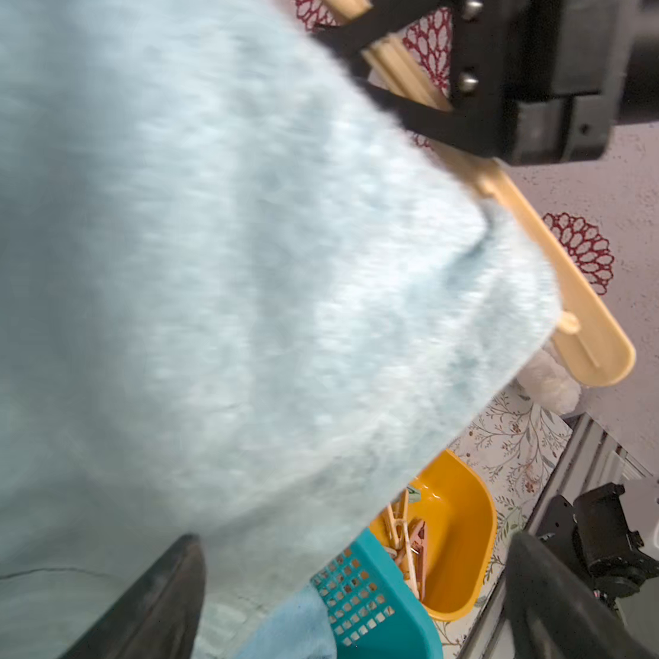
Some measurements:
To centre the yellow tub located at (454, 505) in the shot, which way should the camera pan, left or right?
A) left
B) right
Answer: B
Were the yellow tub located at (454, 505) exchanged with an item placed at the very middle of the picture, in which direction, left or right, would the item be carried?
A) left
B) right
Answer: B
